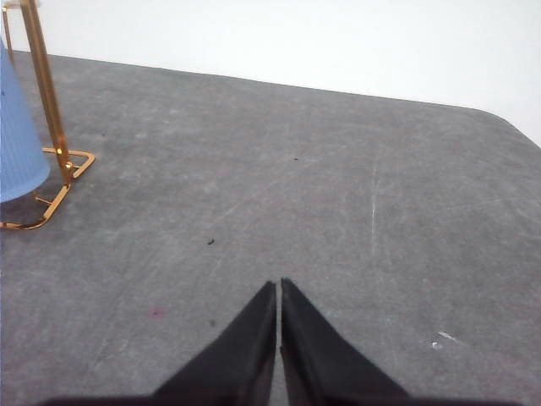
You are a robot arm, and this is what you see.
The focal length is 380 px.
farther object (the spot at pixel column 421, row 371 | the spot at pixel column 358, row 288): spot at pixel column 358, row 288
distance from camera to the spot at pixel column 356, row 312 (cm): 27.0
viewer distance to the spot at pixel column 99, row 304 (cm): 25.0
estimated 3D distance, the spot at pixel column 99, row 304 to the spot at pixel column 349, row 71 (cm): 56.4
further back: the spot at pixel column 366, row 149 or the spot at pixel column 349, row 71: spot at pixel column 349, row 71
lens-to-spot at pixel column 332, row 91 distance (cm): 69.7
